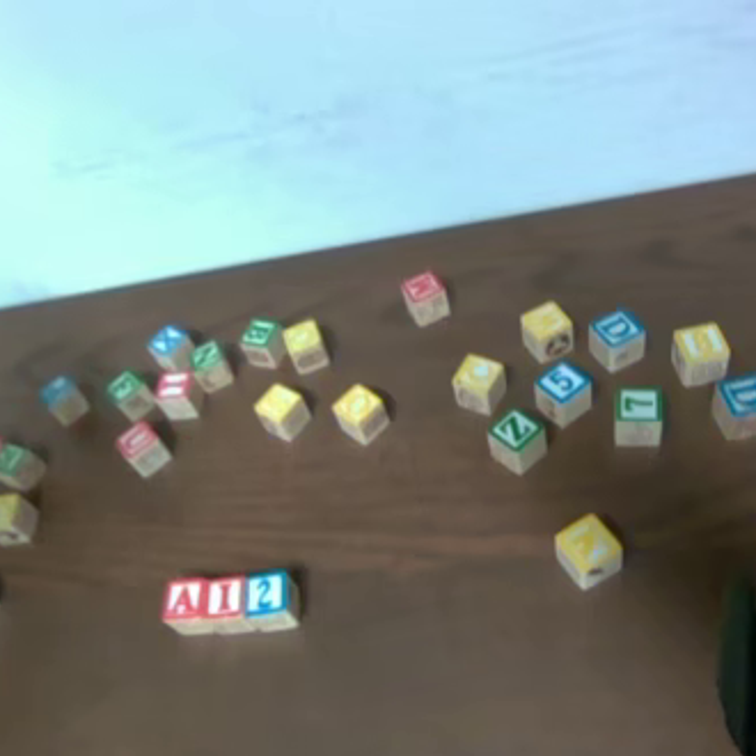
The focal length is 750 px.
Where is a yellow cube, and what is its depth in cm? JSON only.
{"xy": [548, 328], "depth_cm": 57.6}
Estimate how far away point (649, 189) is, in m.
0.673
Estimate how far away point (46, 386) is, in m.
0.743
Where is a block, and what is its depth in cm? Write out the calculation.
Location: (699, 344)
Opposite edges: (694, 326), (706, 384)
Span in pixels = sqrt((706 - 694)^2 + (384 - 326)^2) = 59 px
Physical span: about 4.4 cm
Depth = focal length * physical span / span in pixels = 750 * 4.4 / 59 = 55.9 cm
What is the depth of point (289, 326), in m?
0.696
